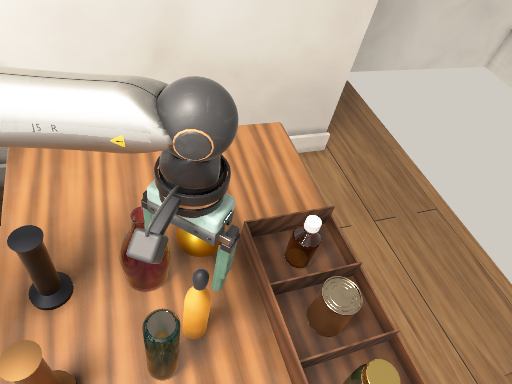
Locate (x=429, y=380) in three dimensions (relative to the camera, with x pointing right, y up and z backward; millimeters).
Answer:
(620, -673, -1354)

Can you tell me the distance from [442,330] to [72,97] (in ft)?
5.311

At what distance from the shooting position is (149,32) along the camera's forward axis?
133.8 centimetres

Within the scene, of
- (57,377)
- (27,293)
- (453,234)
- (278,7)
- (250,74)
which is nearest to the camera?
(57,377)

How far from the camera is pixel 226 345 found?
0.567 meters

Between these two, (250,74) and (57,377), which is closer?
(57,377)

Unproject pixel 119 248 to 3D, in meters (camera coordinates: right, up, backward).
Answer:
(-0.231, -0.096, -0.642)

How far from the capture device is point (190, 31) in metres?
1.384

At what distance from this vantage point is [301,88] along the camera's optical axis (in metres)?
1.762

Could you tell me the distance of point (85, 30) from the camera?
126.4 cm

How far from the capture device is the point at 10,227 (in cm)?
63.4

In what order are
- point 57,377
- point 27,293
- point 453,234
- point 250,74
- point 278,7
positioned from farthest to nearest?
point 453,234, point 250,74, point 278,7, point 27,293, point 57,377

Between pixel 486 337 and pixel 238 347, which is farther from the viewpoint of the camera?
pixel 486 337

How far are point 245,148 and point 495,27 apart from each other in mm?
2938

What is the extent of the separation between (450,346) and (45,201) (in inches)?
58.30

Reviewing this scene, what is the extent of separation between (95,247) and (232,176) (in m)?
0.300

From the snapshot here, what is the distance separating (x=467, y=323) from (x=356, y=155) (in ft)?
3.225

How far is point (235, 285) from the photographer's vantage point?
2.078 ft

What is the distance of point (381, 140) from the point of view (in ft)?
7.372

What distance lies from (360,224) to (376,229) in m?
0.078

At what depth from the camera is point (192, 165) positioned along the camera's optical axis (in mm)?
298

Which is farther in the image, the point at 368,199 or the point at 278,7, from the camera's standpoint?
the point at 368,199

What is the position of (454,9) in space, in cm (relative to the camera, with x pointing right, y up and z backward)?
(136.1, 125.2, -260.2)
